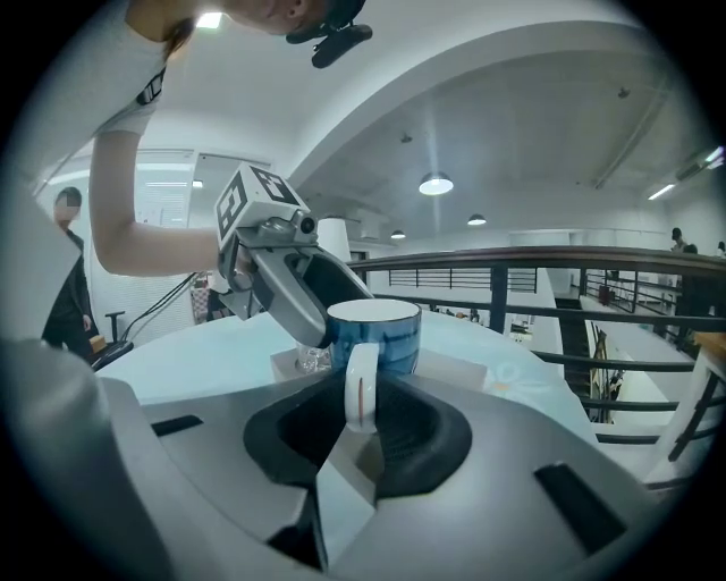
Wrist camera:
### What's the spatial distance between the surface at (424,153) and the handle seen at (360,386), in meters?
3.843 m

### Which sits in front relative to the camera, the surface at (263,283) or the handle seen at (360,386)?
the handle seen at (360,386)

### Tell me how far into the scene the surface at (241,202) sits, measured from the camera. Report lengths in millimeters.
130 mm

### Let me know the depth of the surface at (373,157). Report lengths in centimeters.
280.4 cm

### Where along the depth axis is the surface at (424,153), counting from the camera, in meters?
2.666 m

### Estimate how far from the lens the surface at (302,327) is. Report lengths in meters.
0.108 m

